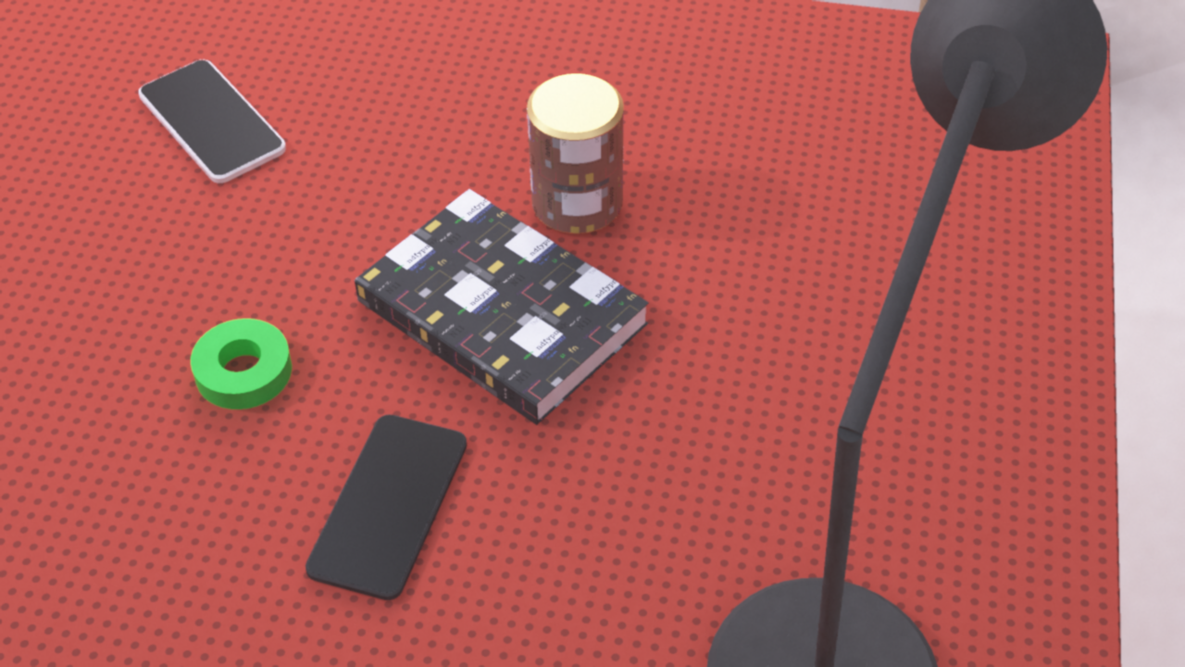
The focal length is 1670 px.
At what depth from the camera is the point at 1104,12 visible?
261.5cm

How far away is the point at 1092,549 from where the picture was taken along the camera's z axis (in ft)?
3.75

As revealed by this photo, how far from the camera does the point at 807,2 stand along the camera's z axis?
1524 mm

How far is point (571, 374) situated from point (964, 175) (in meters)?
0.39

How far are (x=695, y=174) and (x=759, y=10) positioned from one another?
0.22 meters

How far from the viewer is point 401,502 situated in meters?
1.16

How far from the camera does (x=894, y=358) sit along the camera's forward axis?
1.25 m

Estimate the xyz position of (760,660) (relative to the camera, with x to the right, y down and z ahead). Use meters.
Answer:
(0.108, 0.209, 1.070)

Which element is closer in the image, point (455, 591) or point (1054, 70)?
point (1054, 70)

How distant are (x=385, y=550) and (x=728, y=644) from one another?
0.24 meters

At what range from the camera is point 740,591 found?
44.23 inches

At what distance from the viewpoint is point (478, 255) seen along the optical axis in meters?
1.29

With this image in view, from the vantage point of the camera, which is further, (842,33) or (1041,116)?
(842,33)

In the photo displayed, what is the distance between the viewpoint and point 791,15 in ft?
4.96

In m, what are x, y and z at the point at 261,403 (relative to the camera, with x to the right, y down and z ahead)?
(-0.244, 0.051, 1.229)

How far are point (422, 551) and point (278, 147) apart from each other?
419 millimetres

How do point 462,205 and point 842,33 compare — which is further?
point 842,33
